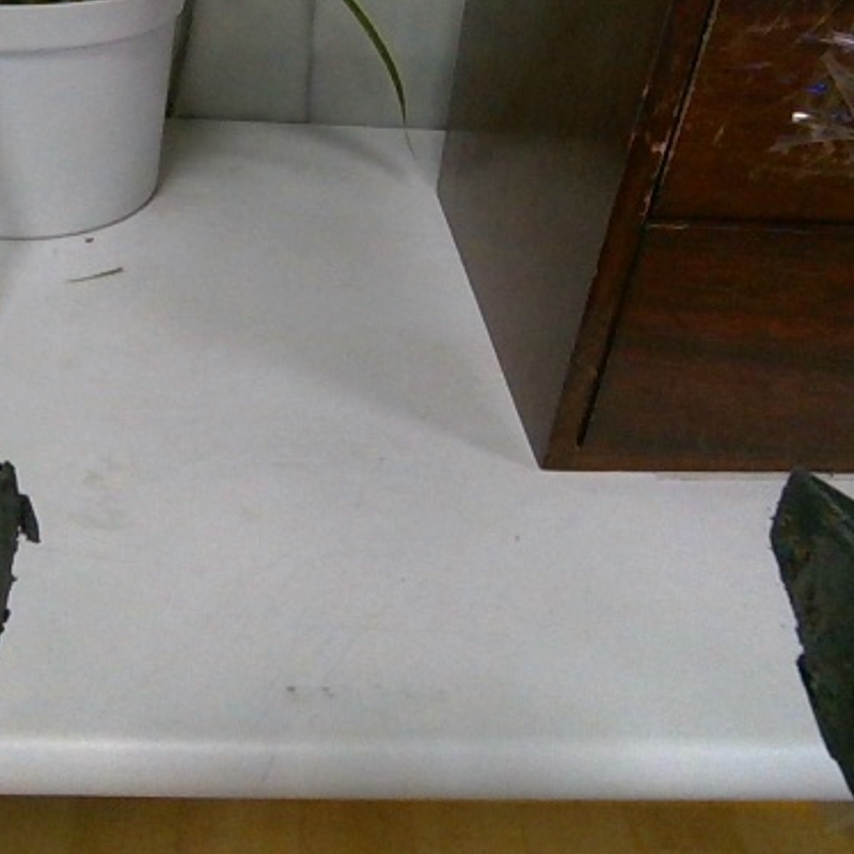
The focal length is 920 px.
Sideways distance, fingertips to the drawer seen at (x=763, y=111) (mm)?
127 millimeters to the right.

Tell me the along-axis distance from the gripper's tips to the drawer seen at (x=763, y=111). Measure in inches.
7.4 inches.

